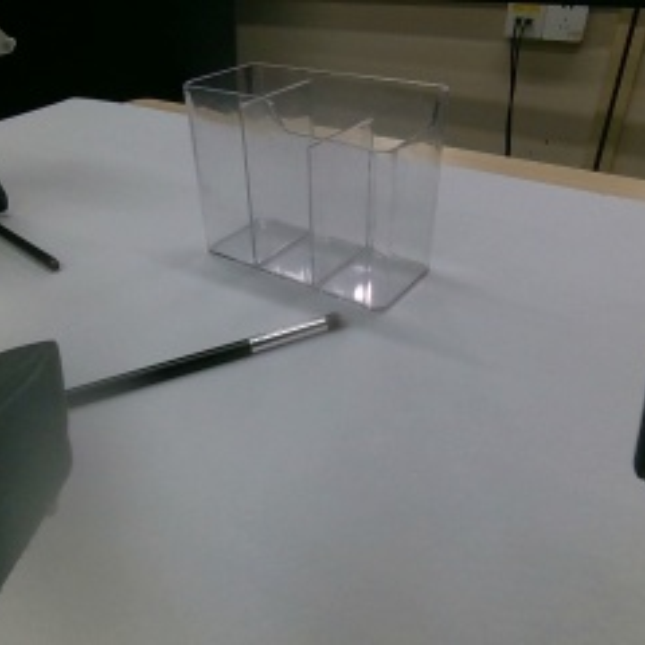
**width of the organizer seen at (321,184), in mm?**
132

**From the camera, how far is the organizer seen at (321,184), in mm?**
280

